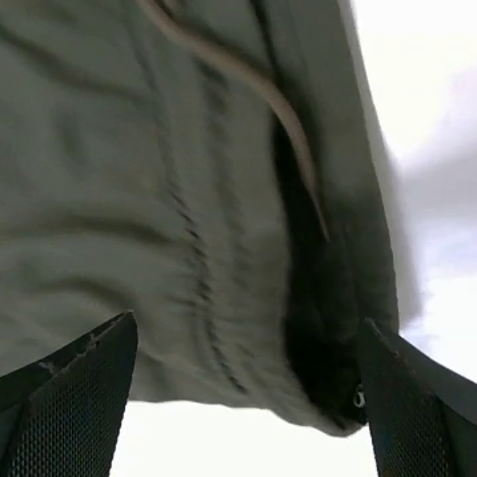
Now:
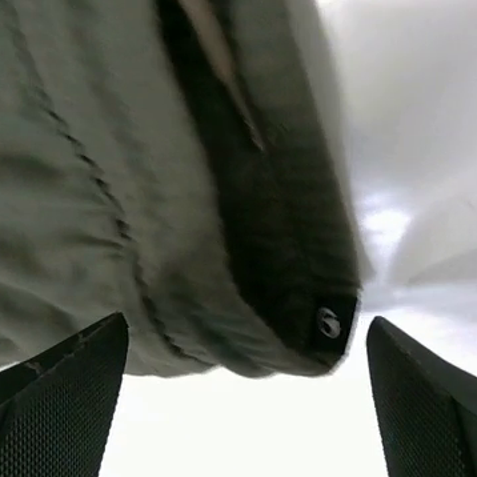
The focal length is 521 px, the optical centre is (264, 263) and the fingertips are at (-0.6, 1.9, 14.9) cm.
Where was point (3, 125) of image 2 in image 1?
[135, 201]
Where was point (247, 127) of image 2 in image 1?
[319, 221]
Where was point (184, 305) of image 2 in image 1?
[242, 354]
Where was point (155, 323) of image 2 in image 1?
[221, 366]
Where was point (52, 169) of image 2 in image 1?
[163, 237]
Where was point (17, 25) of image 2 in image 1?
[168, 140]
